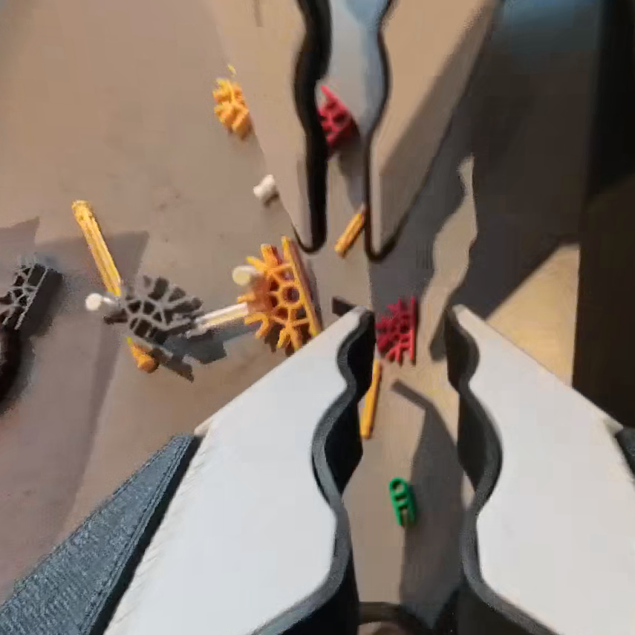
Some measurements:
The camera's distance to the grey table @ [56, 439] comes out to 24.8 centimetres.
The range from the camera to the green clip @ [402, 500] is 18.0 centimetres.
Checking the surface at [179, 258] against the surface at [174, 1], the one with less depth is the surface at [179, 258].
As the crow flies, the green clip @ [402, 500] to the grey table @ [56, 439] is 14.2 centimetres.
The z-distance from the camera to the red connector @ [397, 331] is 20.1 centimetres.
